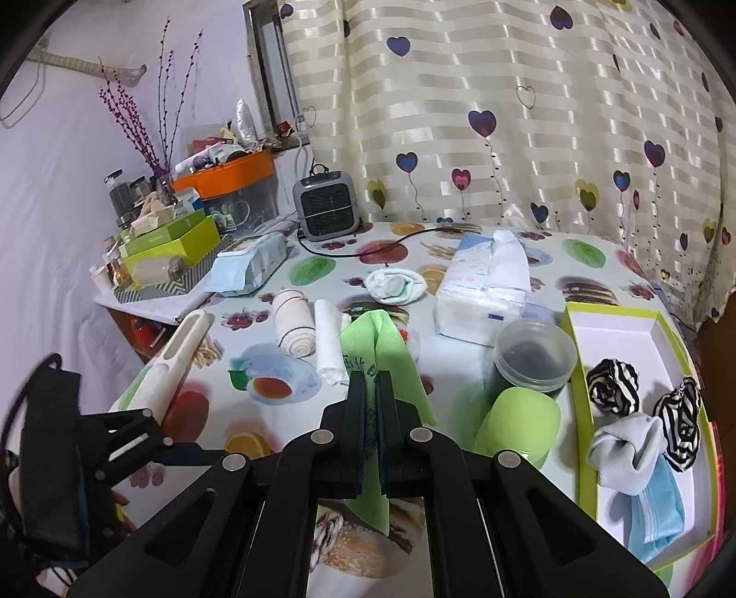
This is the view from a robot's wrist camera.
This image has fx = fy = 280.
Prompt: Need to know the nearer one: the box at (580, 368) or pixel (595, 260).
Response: The box at (580, 368).

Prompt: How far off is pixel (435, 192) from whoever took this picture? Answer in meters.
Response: 0.562 m.

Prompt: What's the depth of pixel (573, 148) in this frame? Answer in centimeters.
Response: 40.9 cm.

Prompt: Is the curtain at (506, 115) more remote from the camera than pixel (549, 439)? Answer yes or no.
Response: Yes.

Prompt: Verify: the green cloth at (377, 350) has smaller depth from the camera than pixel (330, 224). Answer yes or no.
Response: Yes.

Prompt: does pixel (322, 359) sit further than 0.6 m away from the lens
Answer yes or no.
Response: No.

